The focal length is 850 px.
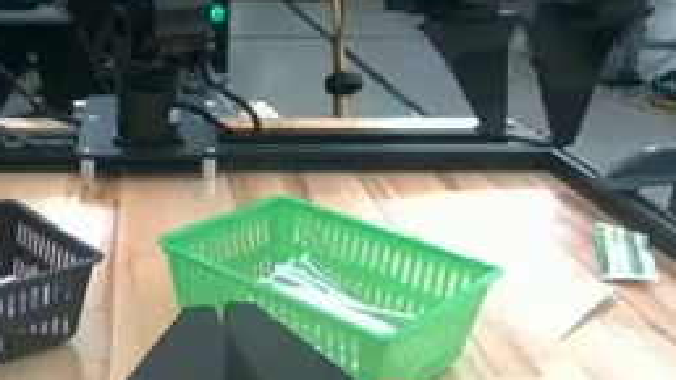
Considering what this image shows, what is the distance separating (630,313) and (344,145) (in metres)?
0.32

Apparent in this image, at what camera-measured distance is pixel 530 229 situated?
2.280ft

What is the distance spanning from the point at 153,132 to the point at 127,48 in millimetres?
82

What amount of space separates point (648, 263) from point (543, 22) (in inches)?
9.47

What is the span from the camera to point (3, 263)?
0.51 metres

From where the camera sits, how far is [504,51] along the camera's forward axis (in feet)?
1.71

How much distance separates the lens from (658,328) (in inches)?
21.78

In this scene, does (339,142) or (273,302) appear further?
(339,142)

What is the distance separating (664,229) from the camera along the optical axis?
0.68m

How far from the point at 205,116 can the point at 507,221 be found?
0.29 meters

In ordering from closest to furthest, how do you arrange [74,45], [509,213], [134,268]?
1. [134,268]
2. [509,213]
3. [74,45]

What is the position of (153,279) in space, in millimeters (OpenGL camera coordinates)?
(-122, -59, -549)

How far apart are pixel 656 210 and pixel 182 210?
360 millimetres

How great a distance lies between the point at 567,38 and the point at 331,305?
0.612 ft

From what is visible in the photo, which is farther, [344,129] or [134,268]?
[344,129]

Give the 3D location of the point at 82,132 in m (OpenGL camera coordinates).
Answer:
(-0.234, 0.053, -0.756)

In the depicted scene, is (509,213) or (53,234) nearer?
(53,234)

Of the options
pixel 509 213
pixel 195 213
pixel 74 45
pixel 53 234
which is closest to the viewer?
pixel 53 234

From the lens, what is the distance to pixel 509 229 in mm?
691

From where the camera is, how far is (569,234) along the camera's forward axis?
2.281 feet

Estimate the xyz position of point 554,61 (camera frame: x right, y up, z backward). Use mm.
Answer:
(105, 65, -461)

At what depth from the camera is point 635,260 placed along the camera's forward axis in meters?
0.64

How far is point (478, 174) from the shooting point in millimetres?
826
